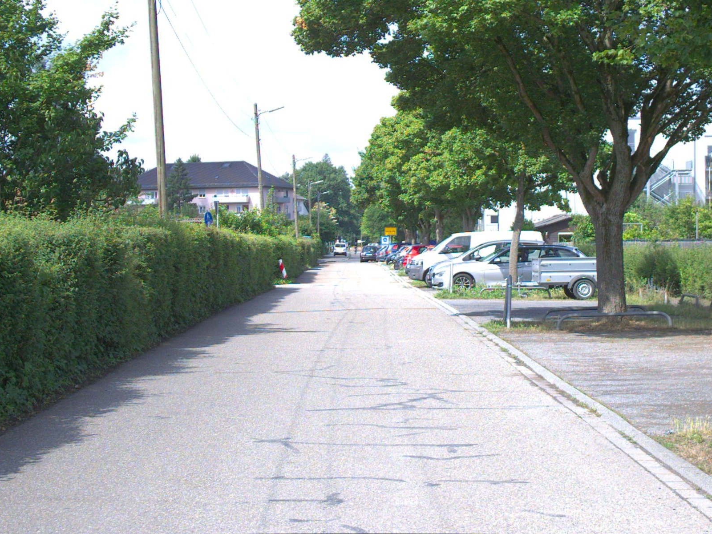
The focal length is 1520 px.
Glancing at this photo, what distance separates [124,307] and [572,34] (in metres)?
7.09

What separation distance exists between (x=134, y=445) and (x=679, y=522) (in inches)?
178

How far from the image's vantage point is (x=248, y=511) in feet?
28.1

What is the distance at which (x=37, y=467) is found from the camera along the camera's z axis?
33.3 ft

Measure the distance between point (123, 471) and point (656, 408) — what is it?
18.7 ft

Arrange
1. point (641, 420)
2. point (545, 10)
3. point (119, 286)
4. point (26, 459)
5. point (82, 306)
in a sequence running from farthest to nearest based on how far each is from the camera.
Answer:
point (545, 10)
point (119, 286)
point (82, 306)
point (641, 420)
point (26, 459)

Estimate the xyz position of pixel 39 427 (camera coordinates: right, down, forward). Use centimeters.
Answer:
(-255, 128, 1229)

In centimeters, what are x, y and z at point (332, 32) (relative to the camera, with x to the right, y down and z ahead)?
(-42, -416, 2723)

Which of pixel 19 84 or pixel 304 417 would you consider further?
pixel 19 84

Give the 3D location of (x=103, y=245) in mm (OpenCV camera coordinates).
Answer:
(-2782, -238, 16784)

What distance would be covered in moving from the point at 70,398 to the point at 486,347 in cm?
818

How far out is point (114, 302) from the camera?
1785cm

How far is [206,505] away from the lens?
8790 millimetres

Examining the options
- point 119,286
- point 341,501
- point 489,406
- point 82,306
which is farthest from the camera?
point 119,286

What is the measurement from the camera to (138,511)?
337 inches

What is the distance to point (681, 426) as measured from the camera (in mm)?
12458

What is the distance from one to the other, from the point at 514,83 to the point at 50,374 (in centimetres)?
1299

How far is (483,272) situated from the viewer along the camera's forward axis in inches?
1691

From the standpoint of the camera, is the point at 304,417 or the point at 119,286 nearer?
the point at 304,417

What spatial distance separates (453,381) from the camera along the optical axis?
1629 cm

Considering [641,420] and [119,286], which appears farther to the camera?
[119,286]

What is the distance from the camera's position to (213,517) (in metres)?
8.36

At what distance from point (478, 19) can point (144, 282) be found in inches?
222
